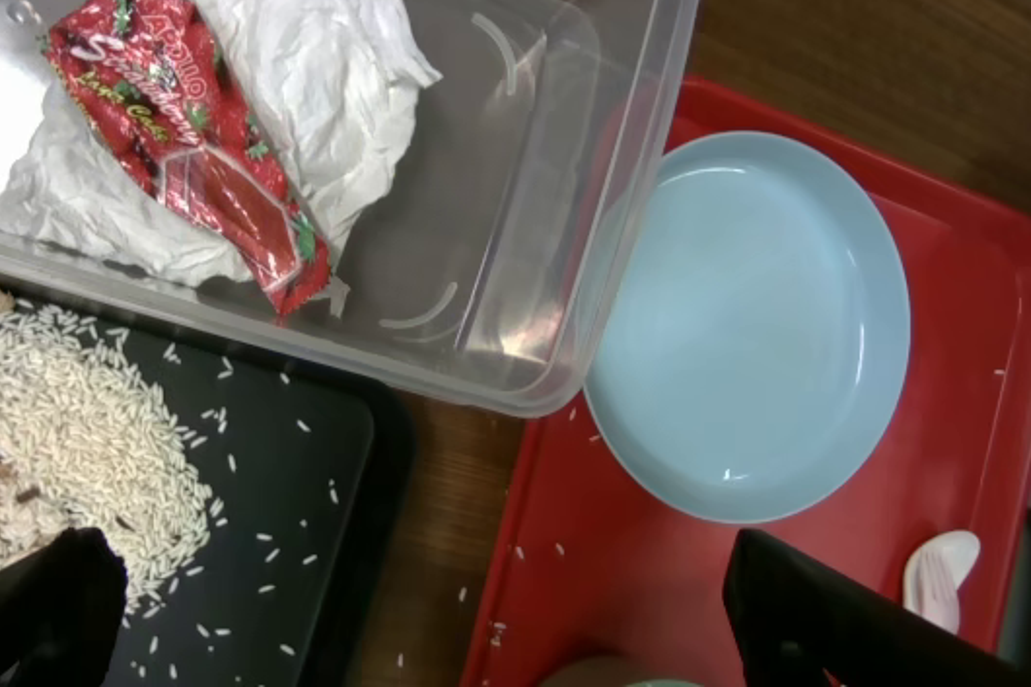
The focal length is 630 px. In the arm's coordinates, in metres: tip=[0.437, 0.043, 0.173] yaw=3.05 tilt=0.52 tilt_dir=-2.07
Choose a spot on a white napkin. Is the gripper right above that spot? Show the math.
White napkin: at (337, 65)
Spot straight below the gripper: (331, 422)
Gap right in the picture ≈ -0.002 m
Gap up in the picture ≈ 0.135 m
Picture right, in the arm's axes = (cos(yaw), sin(yaw)) = (cos(3.05), sin(3.05)) = (-0.996, 0.091)
Picture up, in the arm's axes = (-sin(yaw), cos(yaw)) = (-0.091, -0.996)
Move = gap right * picture right + gap up * picture up = -0.002 * (-0.996, 0.091) + 0.135 * (-0.091, -0.996) = (-0.010, -0.135) m
Goal = tip + move = (0.437, 0.043) + (-0.010, -0.135) = (0.427, -0.092) m
Length of the move = sqrt((-0.010)^2 + (-0.135)^2) = 0.135 m
Lined up (within 0.02 m)? 0.135 >= 0.02, so no
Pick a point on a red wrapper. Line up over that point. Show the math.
Red wrapper: at (191, 131)
Spot straight below the gripper: (331, 422)
Gap right in the picture ≈ -0.053 m
Gap up in the picture ≈ 0.109 m
Picture right, in the arm's axes = (cos(yaw), sin(yaw)) = (cos(3.05), sin(3.05)) = (-0.996, 0.091)
Picture up, in the arm's axes = (-sin(yaw), cos(yaw)) = (-0.091, -0.996)
Move = gap right * picture right + gap up * picture up = -0.053 * (-0.996, 0.091) + 0.109 * (-0.091, -0.996) = (0.043, -0.113) m
Goal = tip + move = (0.437, 0.043) + (0.043, -0.113) = (0.480, -0.070) m
Length of the move = sqrt(0.043^2 + (-0.113)^2) = 0.121 m
Already lined up (within 0.02 m)? 0.121 >= 0.02, so no
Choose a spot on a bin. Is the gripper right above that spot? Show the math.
Bin: at (559, 201)
Spot straight below the gripper: (331, 422)
Gap right in the picture ≈ 0.101 m
Gap up in the picture ≈ 0.100 m
Picture right, in the arm's axes = (cos(yaw), sin(yaw)) = (cos(3.05), sin(3.05)) = (-0.996, 0.091)
Picture up, in the arm's axes = (-sin(yaw), cos(yaw)) = (-0.091, -0.996)
Move = gap right * picture right + gap up * picture up = 0.101 * (-0.996, 0.091) + 0.100 * (-0.091, -0.996) = (-0.110, -0.090) m
Goal = tip + move = (0.437, 0.043) + (-0.110, -0.090) = (0.327, -0.047) m
Length of the move = sqrt((-0.110)^2 + (-0.090)^2) = 0.142 m
Lined up (within 0.02 m)? 0.142 >= 0.02, so no
